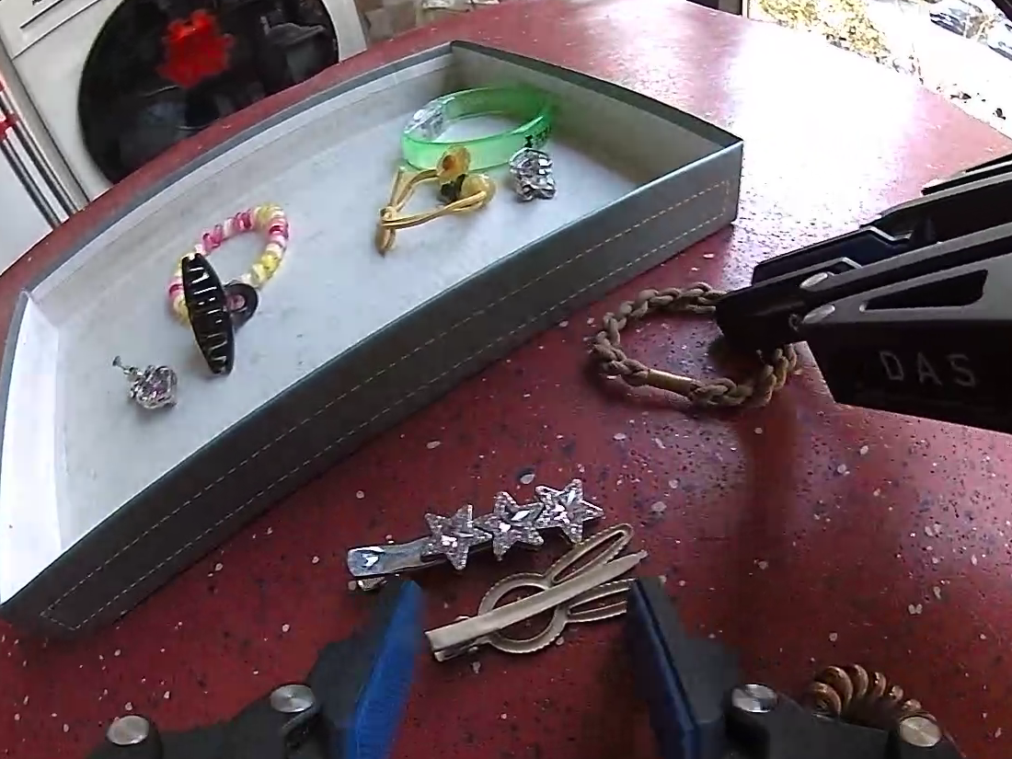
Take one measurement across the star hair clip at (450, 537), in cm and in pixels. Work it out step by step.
True span ≈ 6.3 cm
Edges: (347, 561), (595, 505)
Apparent span = √((595 − 347)² + (561 − 505)²) = 254 px
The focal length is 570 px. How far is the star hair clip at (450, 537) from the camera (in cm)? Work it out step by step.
Depth = focal length × true span ÷ apparent span = 570 × 6.3 ÷ 254 = 14.1 cm
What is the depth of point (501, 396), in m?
0.166
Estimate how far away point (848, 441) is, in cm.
14.3
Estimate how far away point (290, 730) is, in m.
0.068
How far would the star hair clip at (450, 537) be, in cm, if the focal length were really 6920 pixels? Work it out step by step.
Depth = focal length × true span ÷ apparent span = 6920 × 6.3 ÷ 254 = 171.6 cm
